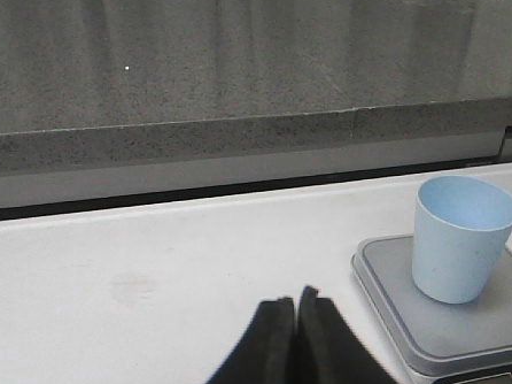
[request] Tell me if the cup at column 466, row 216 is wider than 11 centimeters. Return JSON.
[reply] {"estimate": false}
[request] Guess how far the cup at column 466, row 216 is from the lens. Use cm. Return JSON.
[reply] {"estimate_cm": 46}
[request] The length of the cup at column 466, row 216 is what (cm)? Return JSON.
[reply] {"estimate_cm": 10}
